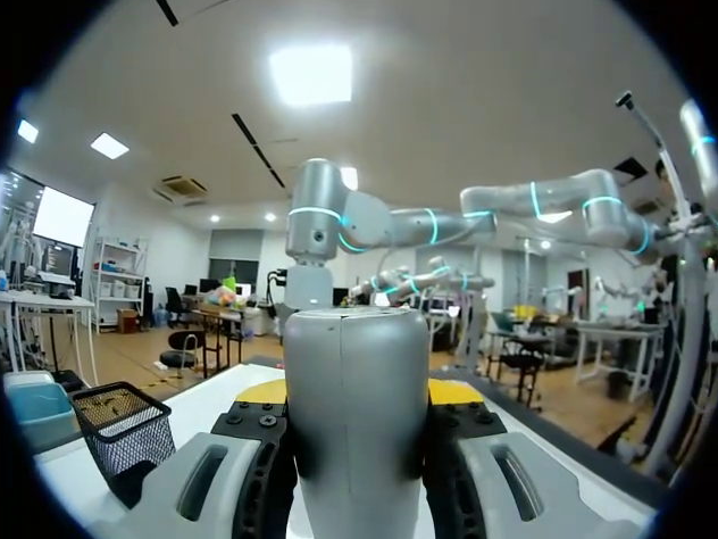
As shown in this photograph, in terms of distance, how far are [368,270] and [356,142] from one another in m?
2.990

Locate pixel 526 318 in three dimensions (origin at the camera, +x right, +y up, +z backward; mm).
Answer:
(3074, -883, -3578)

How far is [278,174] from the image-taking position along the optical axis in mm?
3100

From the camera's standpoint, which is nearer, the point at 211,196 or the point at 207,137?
the point at 207,137

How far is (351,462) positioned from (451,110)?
2.394 meters

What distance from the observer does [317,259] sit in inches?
16.95

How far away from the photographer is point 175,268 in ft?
13.699

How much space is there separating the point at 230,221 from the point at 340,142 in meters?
3.535

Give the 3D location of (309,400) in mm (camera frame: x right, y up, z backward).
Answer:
(-16, -41, -66)

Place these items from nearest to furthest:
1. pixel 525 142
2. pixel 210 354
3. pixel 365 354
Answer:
pixel 365 354
pixel 525 142
pixel 210 354

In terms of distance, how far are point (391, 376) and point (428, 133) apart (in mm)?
2595

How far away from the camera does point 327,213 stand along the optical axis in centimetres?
42.7

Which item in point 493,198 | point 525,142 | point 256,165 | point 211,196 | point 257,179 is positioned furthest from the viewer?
point 211,196

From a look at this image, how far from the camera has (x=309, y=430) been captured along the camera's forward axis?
66 mm

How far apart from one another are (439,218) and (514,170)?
269.7 cm

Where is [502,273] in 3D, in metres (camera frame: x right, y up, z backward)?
(3.420, -0.070, -5.015)

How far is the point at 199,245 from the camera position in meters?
4.871

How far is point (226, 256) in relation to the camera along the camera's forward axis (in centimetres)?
492.6

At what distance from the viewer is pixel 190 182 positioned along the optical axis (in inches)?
118.76

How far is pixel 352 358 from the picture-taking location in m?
0.065

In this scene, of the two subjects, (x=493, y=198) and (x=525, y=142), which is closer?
(x=493, y=198)

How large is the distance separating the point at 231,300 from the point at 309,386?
2214 millimetres

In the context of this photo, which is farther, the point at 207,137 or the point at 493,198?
the point at 207,137
